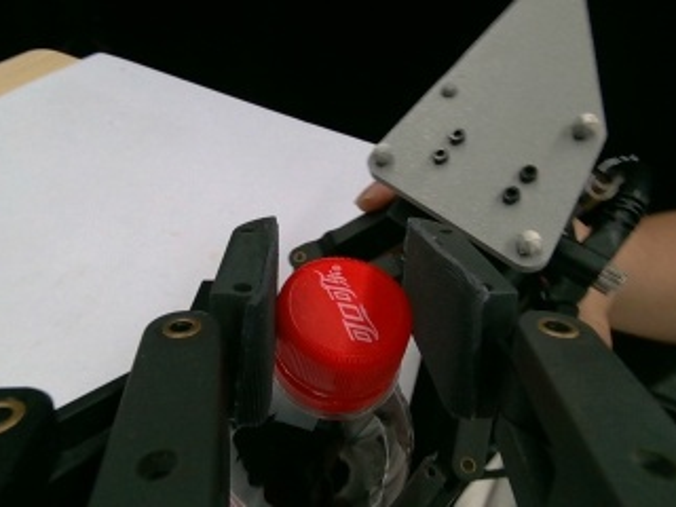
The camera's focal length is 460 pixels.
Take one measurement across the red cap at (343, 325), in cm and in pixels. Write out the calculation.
Physical size ≈ 3.9 cm
Edges: (340, 419), (346, 259)
Size in the image = sqrt((346 - 340)^2 + (419 - 259)^2) = 160 px
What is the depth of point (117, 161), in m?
0.449
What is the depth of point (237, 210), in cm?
43.1
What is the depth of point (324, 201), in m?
0.462
